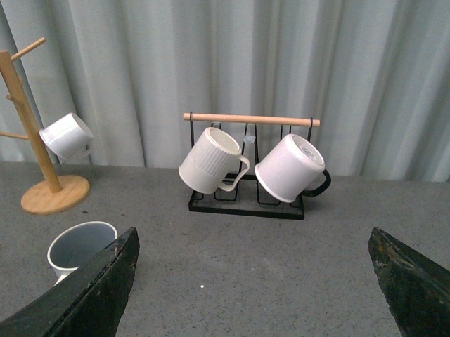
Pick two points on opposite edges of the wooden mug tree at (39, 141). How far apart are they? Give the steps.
True span ≈ 28.6 cm
Opposite edges: (13, 55), (60, 210)
Span in pixels = √((60 − 13)² + (210 − 55)²) = 162 px
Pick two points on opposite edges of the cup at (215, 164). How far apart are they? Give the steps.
True span ≈ 11.4 cm
Opposite edges: (197, 191), (233, 139)
Span in pixels = √((233 − 197)² + (191 − 139)²) = 63 px
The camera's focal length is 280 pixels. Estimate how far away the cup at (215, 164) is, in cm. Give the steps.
Distance from the camera = focal length × true span / span in pixels = 280 × 11.4 / 63 = 50.7 cm
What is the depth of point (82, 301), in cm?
6.6
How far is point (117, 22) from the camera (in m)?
0.539
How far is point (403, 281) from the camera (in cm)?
8.2
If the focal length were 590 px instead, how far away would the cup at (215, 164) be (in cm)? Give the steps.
Distance from the camera = focal length × true span / span in pixels = 590 × 11.4 / 63 = 106.8 cm
